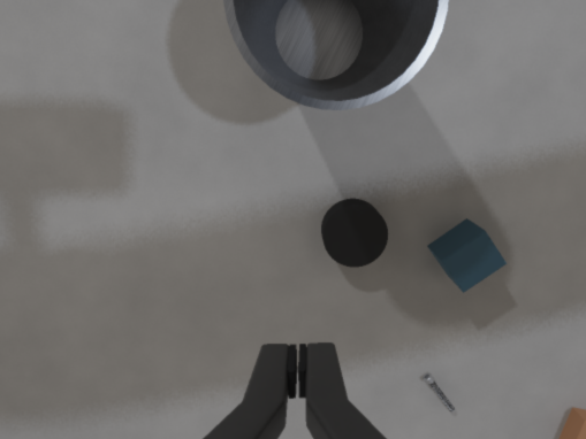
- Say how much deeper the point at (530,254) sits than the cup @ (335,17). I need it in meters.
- 0.036 m.
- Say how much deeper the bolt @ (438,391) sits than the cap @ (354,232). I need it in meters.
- 0.037 m.
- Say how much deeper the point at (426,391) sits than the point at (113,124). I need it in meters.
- 0.042 m.
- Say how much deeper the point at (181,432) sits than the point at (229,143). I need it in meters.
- 0.044 m.
